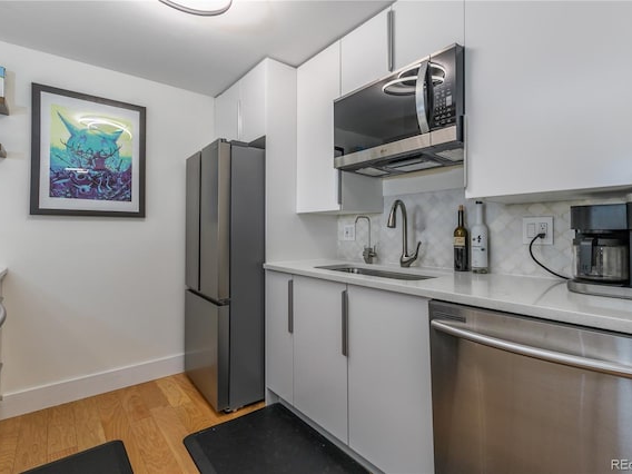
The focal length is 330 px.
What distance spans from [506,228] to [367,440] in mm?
1142

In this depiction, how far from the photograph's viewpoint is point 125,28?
1.89 m

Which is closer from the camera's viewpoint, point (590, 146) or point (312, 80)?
point (590, 146)

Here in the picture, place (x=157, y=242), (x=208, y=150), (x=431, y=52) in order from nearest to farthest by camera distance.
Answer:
(x=431, y=52)
(x=208, y=150)
(x=157, y=242)

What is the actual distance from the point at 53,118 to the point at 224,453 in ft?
7.49

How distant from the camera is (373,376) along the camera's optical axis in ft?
4.50

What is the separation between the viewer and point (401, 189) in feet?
6.60

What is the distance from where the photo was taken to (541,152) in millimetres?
1085

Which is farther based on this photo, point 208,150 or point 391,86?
point 208,150

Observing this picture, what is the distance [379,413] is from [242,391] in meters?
1.01

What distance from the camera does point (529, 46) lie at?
1102 mm

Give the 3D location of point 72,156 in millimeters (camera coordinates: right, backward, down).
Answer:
(-1619, -2236, -539)

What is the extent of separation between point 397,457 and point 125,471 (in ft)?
4.07

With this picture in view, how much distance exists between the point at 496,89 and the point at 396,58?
0.58 metres

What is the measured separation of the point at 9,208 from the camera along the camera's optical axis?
2.07 meters

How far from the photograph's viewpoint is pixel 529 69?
111 cm

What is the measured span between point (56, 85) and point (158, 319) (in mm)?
1750

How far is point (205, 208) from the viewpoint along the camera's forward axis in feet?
7.14

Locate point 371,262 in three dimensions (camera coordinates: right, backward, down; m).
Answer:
(0.37, -2.15, 0.17)

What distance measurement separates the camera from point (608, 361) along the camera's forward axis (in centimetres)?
74

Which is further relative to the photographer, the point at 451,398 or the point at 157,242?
the point at 157,242

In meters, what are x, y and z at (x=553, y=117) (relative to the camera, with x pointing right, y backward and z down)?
(0.79, -1.05, -0.40)

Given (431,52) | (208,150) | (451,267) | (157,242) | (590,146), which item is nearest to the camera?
(590,146)
